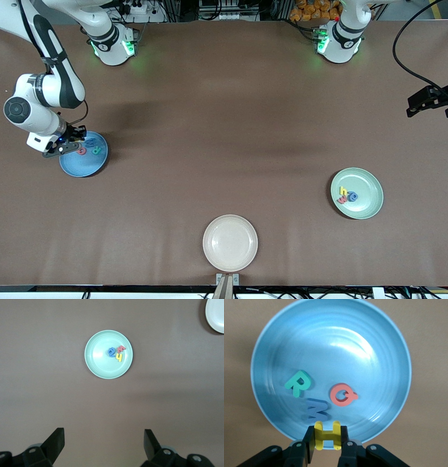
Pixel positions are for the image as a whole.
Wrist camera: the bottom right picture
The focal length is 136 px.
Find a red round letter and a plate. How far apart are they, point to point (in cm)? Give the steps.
Red round letter: at (342, 394), depth ≈ 19.0 cm
Plate: at (339, 344), depth ≈ 17.5 cm
Difference in the image plane ≈ 6.6 cm
Depth difference = 19.0 - 17.5 = 1.5 cm
Distance = √(difference in the image plane² + depth difference²) = √(6.6² + 1.5²) = 6.8 cm
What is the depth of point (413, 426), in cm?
21.7
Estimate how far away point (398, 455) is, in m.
0.23
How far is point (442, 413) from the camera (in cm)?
21.2
